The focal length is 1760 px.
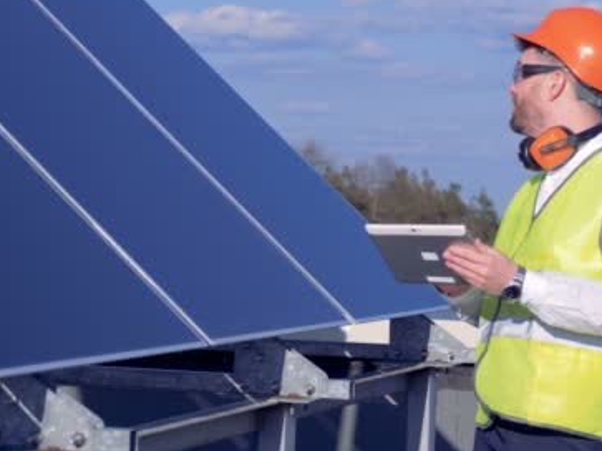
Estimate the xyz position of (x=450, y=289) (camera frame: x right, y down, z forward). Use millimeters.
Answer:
(477, 204, 5631)

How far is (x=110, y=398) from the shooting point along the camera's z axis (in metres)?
10.3

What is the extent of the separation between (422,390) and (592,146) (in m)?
3.23

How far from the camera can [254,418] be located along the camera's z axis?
6539 mm

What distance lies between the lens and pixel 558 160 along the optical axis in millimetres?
5455

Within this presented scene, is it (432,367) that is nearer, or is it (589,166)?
(589,166)

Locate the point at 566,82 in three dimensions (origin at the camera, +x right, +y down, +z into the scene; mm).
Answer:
(818, -442, 5430)

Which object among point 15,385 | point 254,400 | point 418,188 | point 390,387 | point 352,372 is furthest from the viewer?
point 418,188

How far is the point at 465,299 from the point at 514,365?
445mm

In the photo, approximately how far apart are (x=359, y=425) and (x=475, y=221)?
45.9 metres

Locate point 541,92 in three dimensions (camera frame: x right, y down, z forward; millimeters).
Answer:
(745, -414, 5460)

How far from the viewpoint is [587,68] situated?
5404mm

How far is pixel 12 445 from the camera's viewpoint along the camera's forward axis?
462 cm

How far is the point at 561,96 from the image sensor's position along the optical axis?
17.9 ft

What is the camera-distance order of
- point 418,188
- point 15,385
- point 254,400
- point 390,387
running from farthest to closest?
point 418,188 > point 390,387 > point 254,400 > point 15,385

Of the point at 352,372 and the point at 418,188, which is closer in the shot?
the point at 352,372

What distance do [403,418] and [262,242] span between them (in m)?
4.05

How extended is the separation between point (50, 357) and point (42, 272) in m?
0.50

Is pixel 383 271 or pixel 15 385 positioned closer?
pixel 15 385

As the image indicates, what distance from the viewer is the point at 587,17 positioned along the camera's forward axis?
5539 mm

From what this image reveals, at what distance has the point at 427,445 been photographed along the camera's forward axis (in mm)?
8462

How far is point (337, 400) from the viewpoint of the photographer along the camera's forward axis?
6917 millimetres

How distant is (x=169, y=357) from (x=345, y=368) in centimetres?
110
